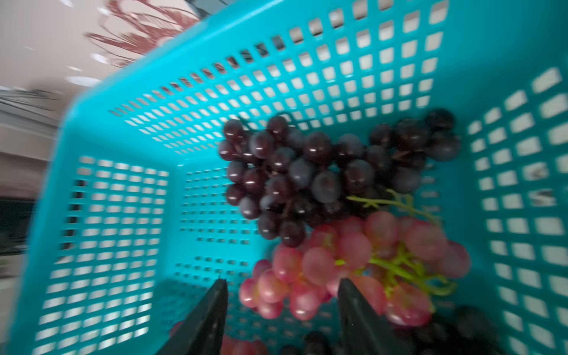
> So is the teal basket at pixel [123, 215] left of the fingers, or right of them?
left
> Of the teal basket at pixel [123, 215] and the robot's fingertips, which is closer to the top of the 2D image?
the teal basket at pixel [123, 215]
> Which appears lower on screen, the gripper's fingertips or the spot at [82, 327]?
the spot at [82, 327]
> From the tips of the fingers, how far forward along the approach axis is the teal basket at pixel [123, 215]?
107 mm
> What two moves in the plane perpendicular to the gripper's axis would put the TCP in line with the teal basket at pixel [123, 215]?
left 170 mm, down 42 mm
